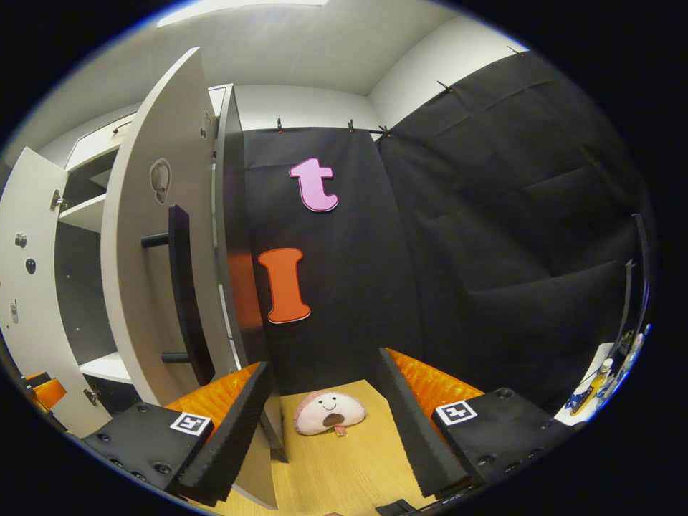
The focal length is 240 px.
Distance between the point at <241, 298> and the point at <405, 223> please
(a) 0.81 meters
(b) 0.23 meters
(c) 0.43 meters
a

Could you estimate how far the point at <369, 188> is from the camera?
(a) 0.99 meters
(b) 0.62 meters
a

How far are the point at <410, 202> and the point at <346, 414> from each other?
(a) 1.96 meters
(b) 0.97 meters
b

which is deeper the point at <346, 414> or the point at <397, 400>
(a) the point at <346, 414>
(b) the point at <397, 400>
a

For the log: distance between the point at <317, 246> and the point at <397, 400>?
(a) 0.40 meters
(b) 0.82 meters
b

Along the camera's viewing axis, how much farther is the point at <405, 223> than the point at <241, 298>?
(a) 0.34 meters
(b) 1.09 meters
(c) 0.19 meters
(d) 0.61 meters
d

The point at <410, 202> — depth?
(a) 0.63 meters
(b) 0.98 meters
b

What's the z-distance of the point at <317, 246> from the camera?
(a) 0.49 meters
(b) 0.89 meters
b

